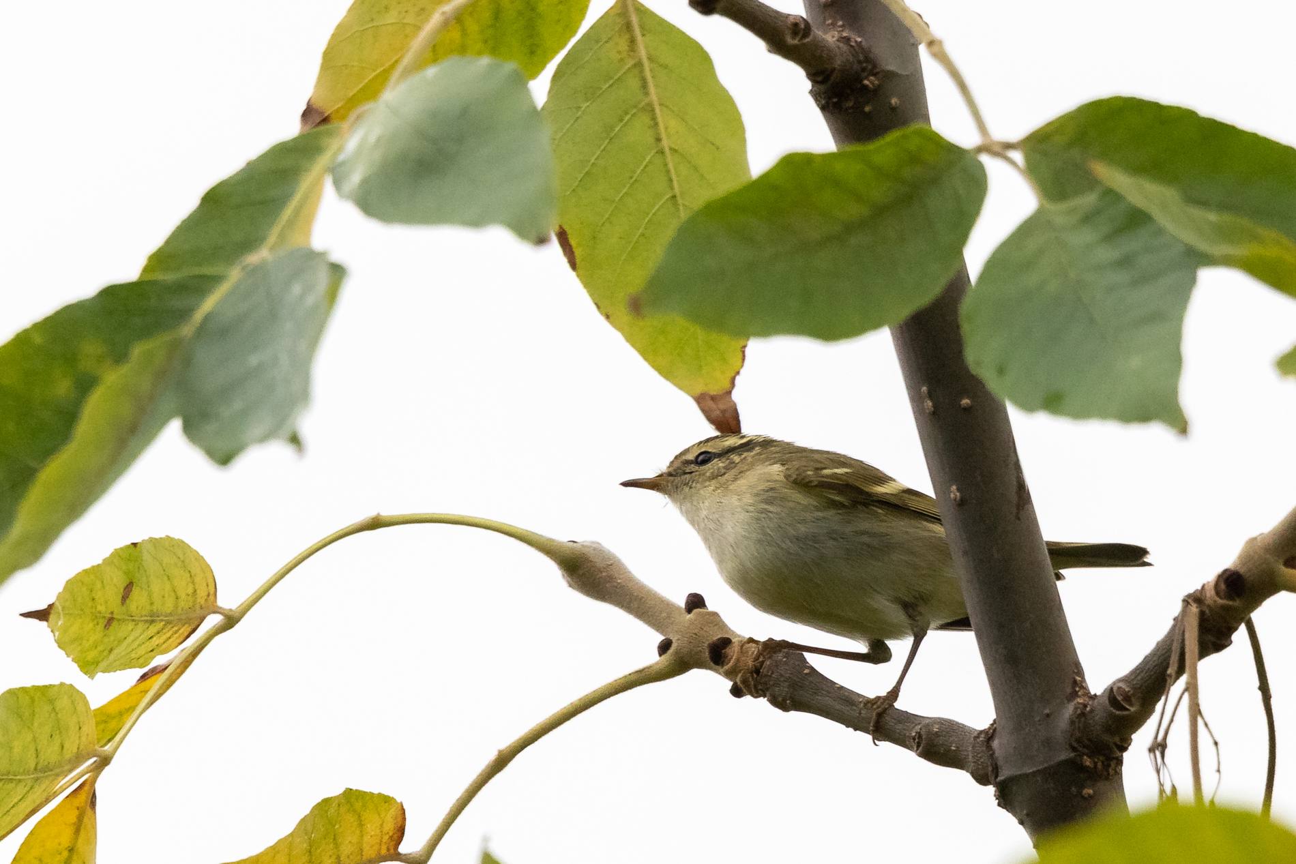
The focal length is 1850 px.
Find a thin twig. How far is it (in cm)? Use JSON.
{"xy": [1268, 717], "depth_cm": 33.7}
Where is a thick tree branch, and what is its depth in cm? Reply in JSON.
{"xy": [769, 666], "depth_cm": 40.4}
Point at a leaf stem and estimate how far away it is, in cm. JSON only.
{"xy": [245, 606], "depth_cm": 35.7}
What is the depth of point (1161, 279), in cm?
24.7
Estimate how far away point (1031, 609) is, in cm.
37.6
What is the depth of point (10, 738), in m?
0.34
